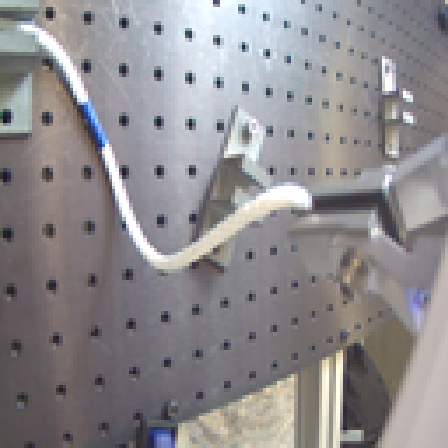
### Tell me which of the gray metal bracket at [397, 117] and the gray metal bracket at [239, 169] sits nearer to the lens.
the gray metal bracket at [239, 169]

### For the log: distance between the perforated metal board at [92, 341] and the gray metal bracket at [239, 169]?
approx. 12.2cm

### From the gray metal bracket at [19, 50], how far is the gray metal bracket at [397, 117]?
approx. 37.1cm

